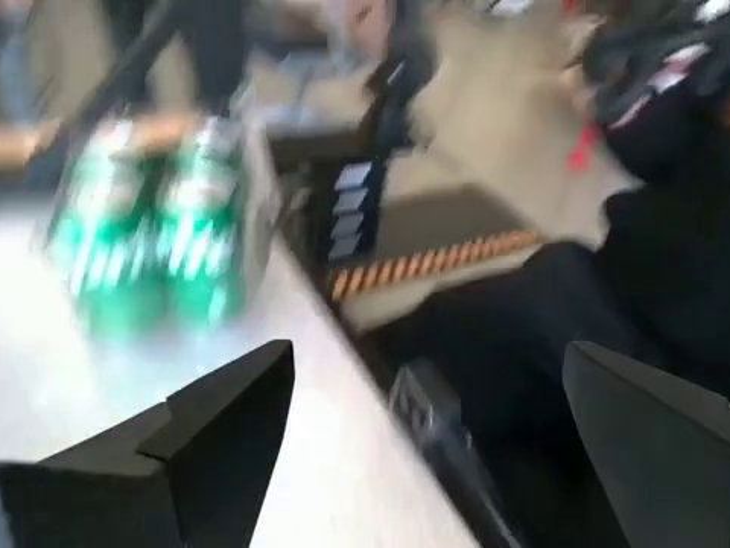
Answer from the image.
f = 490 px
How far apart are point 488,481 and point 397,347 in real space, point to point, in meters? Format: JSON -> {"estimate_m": 0.193}
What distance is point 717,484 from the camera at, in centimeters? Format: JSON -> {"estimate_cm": 6.2}
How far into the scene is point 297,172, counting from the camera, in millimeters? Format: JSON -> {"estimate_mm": 694}
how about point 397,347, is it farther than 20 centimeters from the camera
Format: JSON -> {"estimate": true}
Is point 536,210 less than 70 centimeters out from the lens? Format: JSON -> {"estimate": false}
